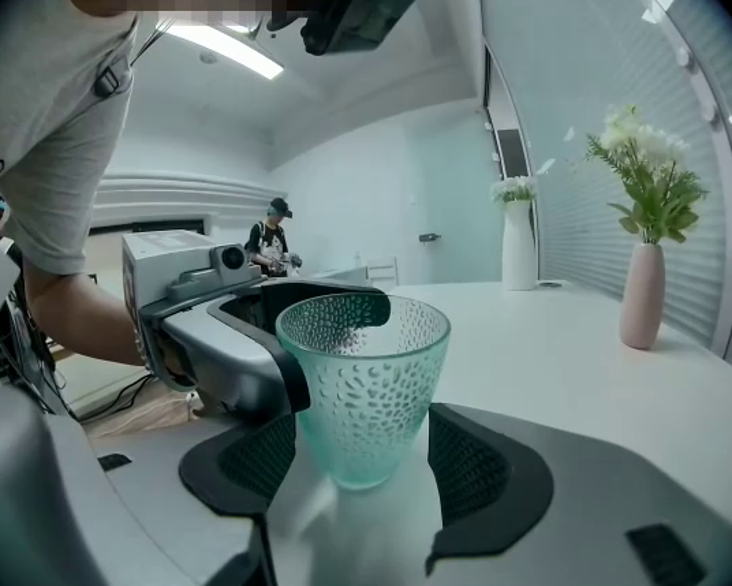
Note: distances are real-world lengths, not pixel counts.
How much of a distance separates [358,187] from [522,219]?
2.302m

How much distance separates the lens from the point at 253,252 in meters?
2.006

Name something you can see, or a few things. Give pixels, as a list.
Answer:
- white table (566, 346)

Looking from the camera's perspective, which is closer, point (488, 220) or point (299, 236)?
point (488, 220)

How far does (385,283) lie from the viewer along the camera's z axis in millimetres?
2547

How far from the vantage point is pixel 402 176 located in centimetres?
216.6

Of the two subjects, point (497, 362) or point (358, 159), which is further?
point (358, 159)

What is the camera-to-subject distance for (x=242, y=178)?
258.3cm

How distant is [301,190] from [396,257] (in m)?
1.730

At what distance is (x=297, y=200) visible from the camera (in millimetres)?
2830

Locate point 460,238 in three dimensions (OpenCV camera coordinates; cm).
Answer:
(100.7, -58.4, 205.9)

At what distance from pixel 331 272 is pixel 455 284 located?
160.6 centimetres

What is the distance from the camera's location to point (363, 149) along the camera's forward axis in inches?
89.39

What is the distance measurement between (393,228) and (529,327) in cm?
221.1

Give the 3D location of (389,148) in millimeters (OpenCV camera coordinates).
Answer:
(286, -1696, 2143)

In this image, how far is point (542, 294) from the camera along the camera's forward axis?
0.439 metres

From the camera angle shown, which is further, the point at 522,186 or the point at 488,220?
the point at 488,220

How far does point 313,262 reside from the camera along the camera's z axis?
293.4cm
